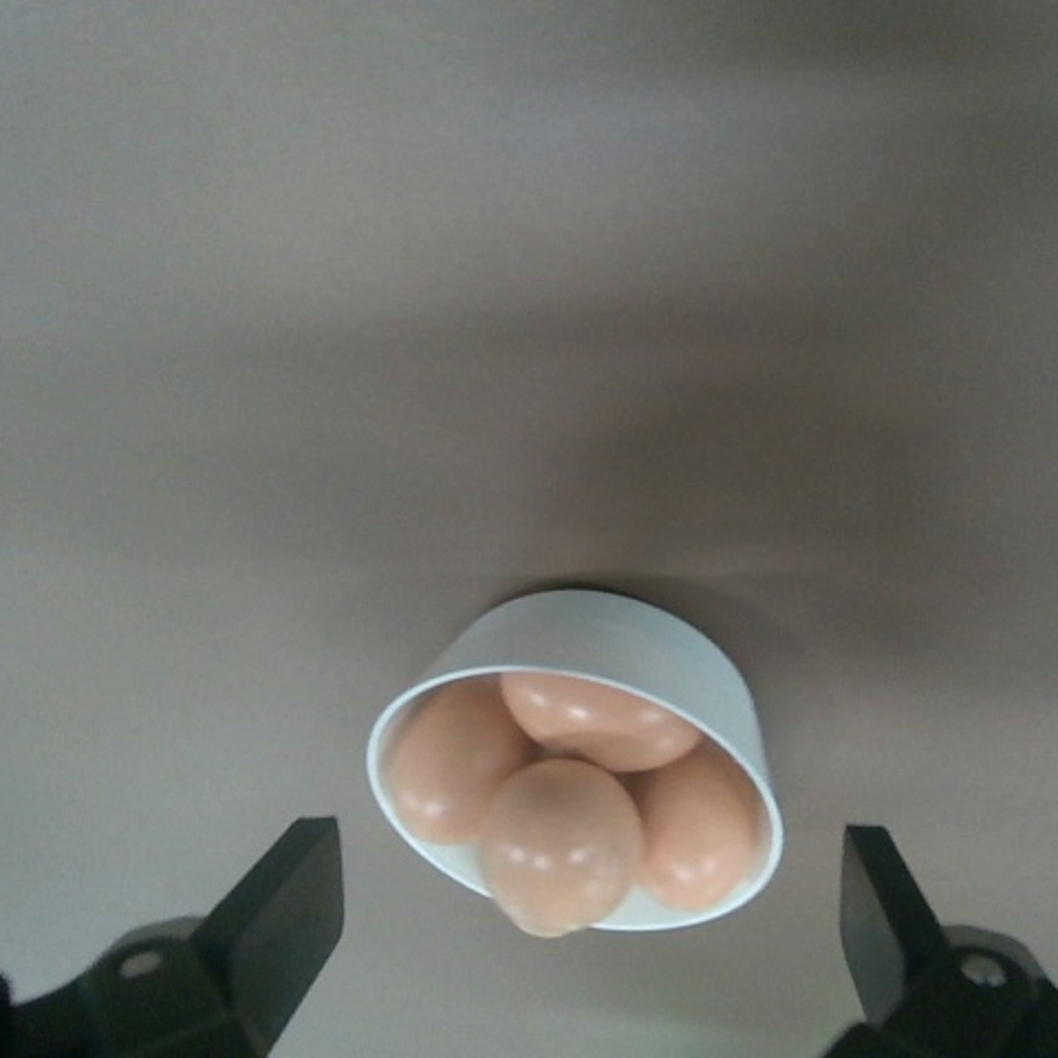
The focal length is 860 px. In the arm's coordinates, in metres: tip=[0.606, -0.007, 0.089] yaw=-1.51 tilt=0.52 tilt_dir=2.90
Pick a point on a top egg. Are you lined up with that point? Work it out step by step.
Top egg: at (558, 843)
Where the gripper would land: (667, 557)
Gap right in the picture ~ -0.017 m
Gap up in the picture ~ -0.037 m
Picture right, in the arm's axes = (cos(yaw), sin(yaw)) = (cos(-1.51), sin(-1.51)) = (0.061, -0.998)
Picture up, in the arm's axes = (-sin(yaw), cos(yaw)) = (0.998, 0.061)
Move = gap right * picture right + gap up * picture up = -0.017 * (0.061, -0.998) + (-0.037) * (0.998, 0.061) = (-0.038, 0.015) m
New position = tip + move = (0.606, -0.007) + (-0.038, 0.015) = (0.568, 0.008) m
Length of the move = sqrt((-0.038)**2 + 0.015**2) = 0.041 m
Lined up (within 0.02 m)? 0.041 >= 0.02, so no
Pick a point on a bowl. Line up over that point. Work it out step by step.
Bowl: at (609, 638)
Where the gripper would land: (667, 557)
Gap right in the picture ~ -0.011 m
Gap up in the picture ~ -0.006 m
Picture right, in the arm's axes = (cos(yaw), sin(yaw)) = (cos(-1.51), sin(-1.51)) = (0.061, -0.998)
Picture up, in the arm's axes = (-sin(yaw), cos(yaw)) = (0.998, 0.061)
Move = gap right * picture right + gap up * picture up = -0.011 * (0.061, -0.998) + (-0.006) * (0.998, 0.061) = (-0.007, 0.011) m
New position = tip + move = (0.606, -0.007) + (-0.007, 0.011) = (0.599, 0.004) m
Length of the move = sqrt((-0.007)**2 + 0.011**2) = 0.013 m
Lined up before moving (within 0.02 m)? 0.013 < 0.02, so yes
